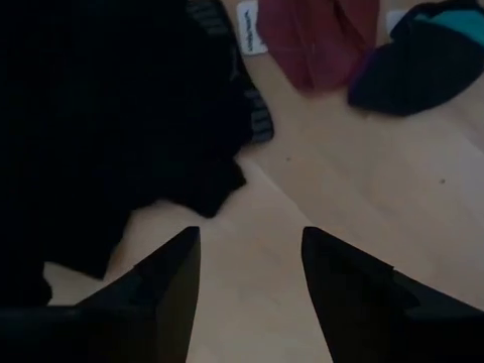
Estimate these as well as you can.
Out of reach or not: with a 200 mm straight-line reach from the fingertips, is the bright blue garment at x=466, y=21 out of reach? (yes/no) yes
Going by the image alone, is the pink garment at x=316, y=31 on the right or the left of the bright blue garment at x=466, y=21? left
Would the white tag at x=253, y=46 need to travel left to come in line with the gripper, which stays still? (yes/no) yes
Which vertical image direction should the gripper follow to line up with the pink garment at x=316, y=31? up
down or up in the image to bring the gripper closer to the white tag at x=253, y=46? up
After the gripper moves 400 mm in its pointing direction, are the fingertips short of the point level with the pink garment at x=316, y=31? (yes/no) no
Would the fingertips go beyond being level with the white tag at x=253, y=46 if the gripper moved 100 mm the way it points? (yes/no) no
